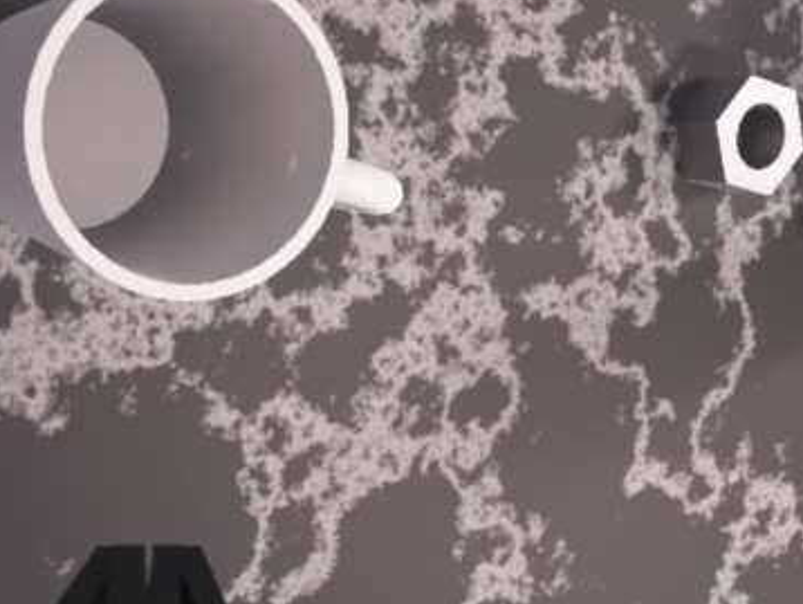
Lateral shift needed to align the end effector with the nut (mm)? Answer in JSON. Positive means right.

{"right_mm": 199}

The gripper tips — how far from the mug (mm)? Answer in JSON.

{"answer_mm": 216}

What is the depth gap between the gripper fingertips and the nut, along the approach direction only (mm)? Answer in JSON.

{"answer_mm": 292}

